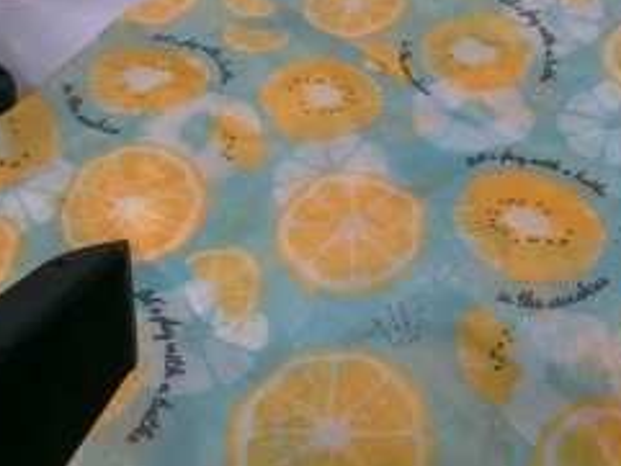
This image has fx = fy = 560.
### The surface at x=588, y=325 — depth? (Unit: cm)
Approximately 15.9 centimeters

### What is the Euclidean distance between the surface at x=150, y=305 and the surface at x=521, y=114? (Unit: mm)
Approximately 154 millimeters

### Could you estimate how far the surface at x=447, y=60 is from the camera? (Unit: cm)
Approximately 23.8 centimeters

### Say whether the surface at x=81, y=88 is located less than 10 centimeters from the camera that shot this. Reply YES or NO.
NO

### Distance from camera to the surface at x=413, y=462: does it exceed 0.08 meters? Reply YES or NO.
YES

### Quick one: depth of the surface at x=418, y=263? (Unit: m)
Approximately 0.178 meters

